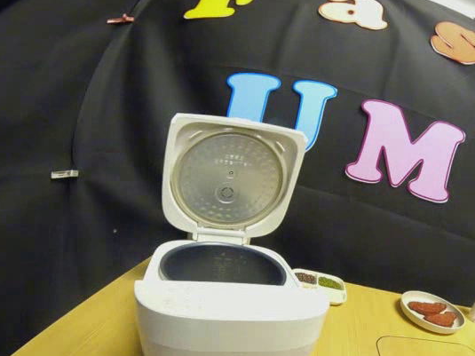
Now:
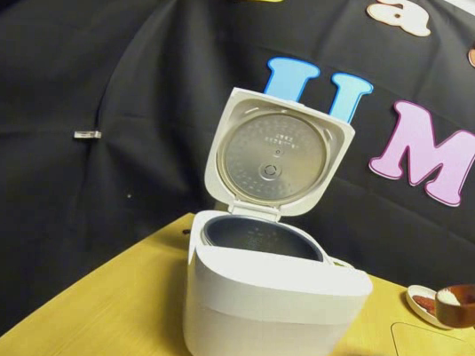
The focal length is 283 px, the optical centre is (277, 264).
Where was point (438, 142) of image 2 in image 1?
[414, 137]
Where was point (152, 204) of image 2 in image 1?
[139, 237]
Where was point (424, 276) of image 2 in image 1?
[423, 279]
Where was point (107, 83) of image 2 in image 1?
[78, 121]
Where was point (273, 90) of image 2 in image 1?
[235, 108]
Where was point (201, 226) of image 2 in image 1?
[159, 259]
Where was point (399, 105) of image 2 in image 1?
[366, 104]
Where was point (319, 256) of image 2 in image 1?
[283, 277]
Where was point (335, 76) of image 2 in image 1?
[296, 85]
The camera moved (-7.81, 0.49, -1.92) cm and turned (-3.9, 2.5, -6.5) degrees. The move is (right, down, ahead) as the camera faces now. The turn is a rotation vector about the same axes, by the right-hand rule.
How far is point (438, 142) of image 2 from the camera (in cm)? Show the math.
Same point in image 1: (414, 137)
Lens distortion: too large to triangulate
Depth by eye ≈ 72.3 cm
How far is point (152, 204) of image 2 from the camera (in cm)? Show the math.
Same point in image 1: (139, 237)
Lens distortion: too large to triangulate
Depth by eye ≈ 83.9 cm
